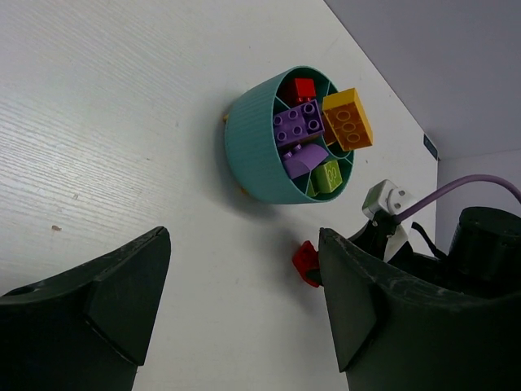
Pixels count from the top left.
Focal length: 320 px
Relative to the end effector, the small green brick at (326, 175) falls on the right.
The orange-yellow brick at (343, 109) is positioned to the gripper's right.
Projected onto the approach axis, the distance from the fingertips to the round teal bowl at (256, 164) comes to 6 inches.
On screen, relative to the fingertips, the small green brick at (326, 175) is higher.
